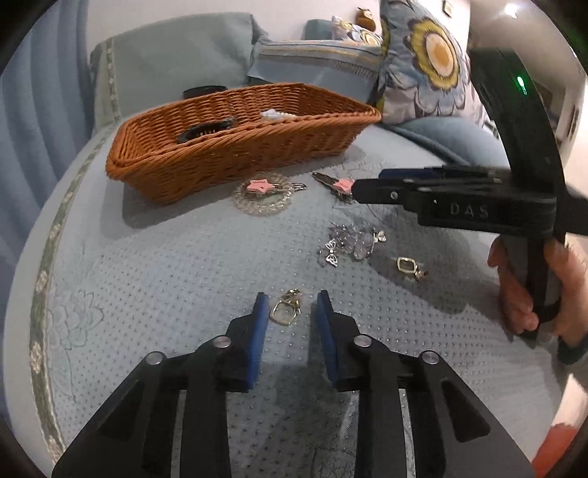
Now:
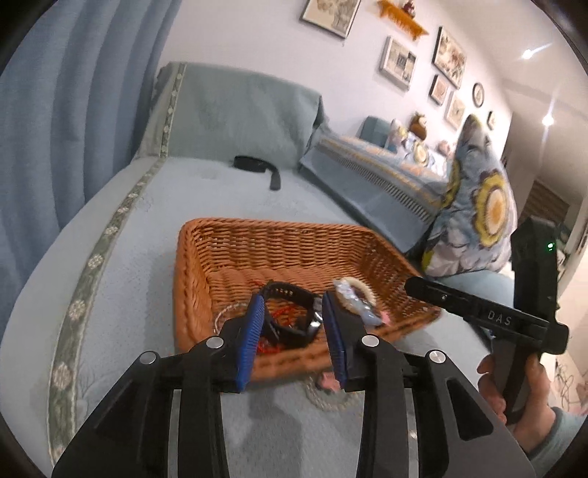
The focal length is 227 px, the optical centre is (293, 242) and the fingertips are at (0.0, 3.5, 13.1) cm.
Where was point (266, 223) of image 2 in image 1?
[192, 99]
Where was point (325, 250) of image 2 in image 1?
[257, 108]
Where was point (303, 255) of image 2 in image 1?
[235, 116]
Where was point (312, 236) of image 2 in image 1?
[239, 98]
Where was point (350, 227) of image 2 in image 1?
[276, 84]
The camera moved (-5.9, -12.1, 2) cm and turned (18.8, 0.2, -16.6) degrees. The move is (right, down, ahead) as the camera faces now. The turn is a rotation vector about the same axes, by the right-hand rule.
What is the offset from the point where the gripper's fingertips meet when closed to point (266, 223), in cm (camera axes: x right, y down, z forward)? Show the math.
In image 1: (192, 99)
Lens distortion: too large to triangulate
Estimated depth: about 28.6 cm
Right of the camera = (x - centre x) * depth / focal length = (266 - 293) * 28.6 / 227 = -3.4 cm
Down from the camera = (y - centre y) * depth / focal length = (223 - 242) * 28.6 / 227 = -2.4 cm
From the fingertips = (right, down, depth) - fingertips = (-3.4, -2.4, 28.6) - (0.0, 3.5, 13.1) = (-3.4, -5.9, 15.5) cm
Is that point where the fingertips would close? no
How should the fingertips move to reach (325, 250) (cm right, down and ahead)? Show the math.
In image 1: (257, 108)
Lens distortion: too large to triangulate
Estimated depth: about 33.2 cm
Right of the camera = (x - centre x) * depth / focal length = (325 - 293) * 33.2 / 227 = 4.7 cm
Down from the camera = (y - centre y) * depth / focal length = (250 - 242) * 33.2 / 227 = 1.2 cm
From the fingertips = (right, down, depth) - fingertips = (4.7, 1.2, 33.2) - (0.0, 3.5, 13.1) = (4.7, -2.3, 20.1) cm
Is that point where the fingertips would close? no
